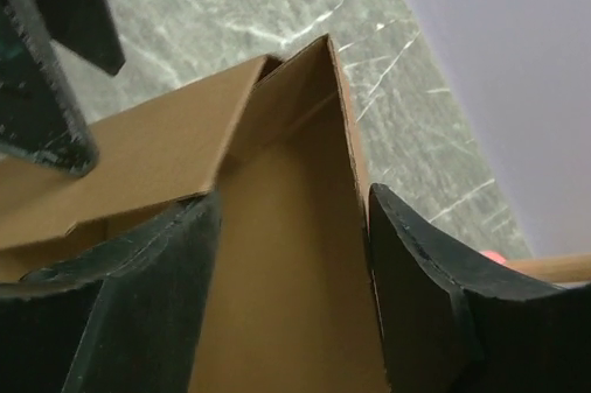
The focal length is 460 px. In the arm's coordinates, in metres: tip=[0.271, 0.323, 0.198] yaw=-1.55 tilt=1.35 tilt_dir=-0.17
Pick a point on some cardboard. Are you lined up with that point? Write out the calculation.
Cardboard: at (262, 133)
Going straight down, the gripper lands at: (103, 258)
Error right in the picture ≈ 0.005 m
Error up in the picture ≈ 0.031 m
Picture right, in the arm's axes = (cos(yaw), sin(yaw)) = (cos(-1.55), sin(-1.55)) = (0.021, -1.000)
Picture up, in the arm's axes = (-sin(yaw), cos(yaw)) = (1.000, 0.021)
Move = error right * picture right + error up * picture up = 0.005 * (0.021, -1.000) + 0.031 * (1.000, 0.021) = (0.031, -0.004) m
Goal = tip + move = (0.271, 0.323) + (0.031, -0.004) = (0.302, 0.319) m
Distance to move = sqrt(0.031^2 + (-0.004)^2) = 0.031 m
Lined up (within 0.02 m)? 0.031 >= 0.02, so no
